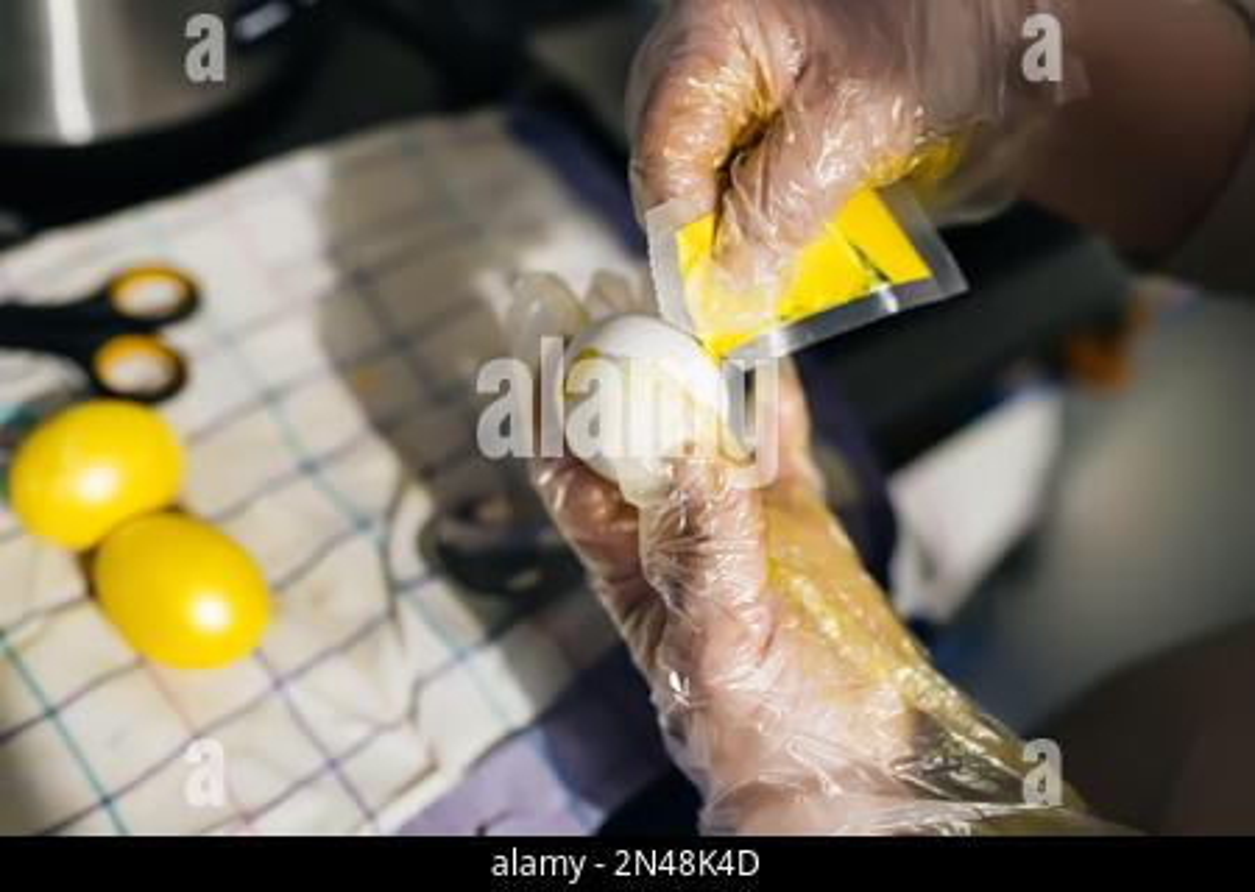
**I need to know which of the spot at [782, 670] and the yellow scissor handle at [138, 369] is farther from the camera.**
the yellow scissor handle at [138, 369]

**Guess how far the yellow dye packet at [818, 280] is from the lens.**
approx. 52.7 centimetres

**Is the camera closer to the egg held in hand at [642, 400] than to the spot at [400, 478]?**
yes

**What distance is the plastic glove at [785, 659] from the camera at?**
approx. 52.1 centimetres

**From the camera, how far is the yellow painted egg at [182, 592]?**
approx. 55.9 centimetres

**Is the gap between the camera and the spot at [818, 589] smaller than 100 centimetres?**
yes

